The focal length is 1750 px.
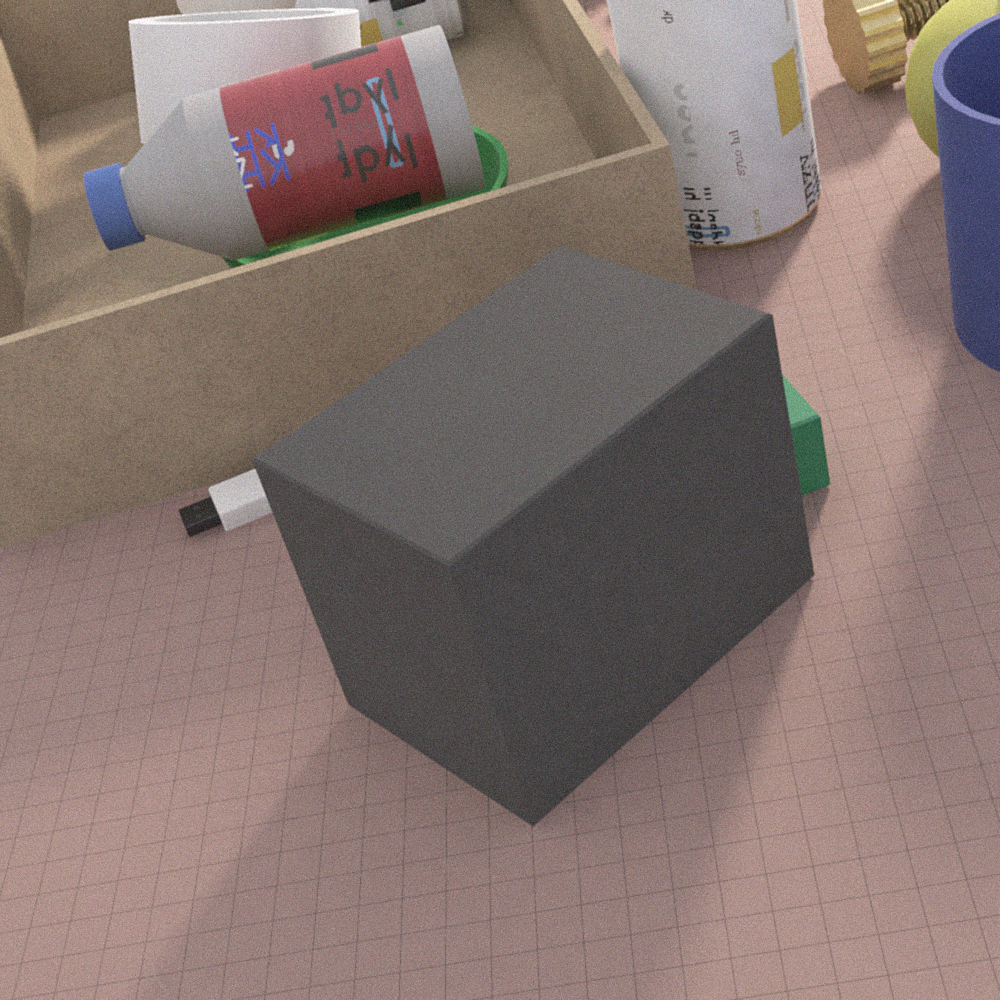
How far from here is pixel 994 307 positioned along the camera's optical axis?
21.43 inches

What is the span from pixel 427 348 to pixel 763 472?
9.6 cm

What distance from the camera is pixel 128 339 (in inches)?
22.61

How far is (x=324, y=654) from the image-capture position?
0.526 m

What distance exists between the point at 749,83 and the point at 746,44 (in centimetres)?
1.4

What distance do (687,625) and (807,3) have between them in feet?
1.457

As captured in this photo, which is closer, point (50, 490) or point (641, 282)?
point (641, 282)

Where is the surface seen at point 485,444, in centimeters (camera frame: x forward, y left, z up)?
(43.2, 0.4, 1.4)

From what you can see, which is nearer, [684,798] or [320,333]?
[684,798]

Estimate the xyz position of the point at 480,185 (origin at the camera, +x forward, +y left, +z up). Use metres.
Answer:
(0.649, 0.007, 0.117)

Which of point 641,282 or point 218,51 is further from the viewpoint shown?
point 218,51

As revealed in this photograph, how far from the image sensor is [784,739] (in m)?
0.456

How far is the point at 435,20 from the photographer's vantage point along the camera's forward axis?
842 millimetres

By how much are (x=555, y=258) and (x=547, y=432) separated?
0.276 feet

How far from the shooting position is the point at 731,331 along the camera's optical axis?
44.6 centimetres

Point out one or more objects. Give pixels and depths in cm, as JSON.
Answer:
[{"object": "bottle", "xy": [298, 153], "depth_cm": 62.2}, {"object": "plug", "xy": [227, 505], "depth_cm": 58.4}]

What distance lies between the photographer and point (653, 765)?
46.0 centimetres

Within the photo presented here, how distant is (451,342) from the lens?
473 millimetres
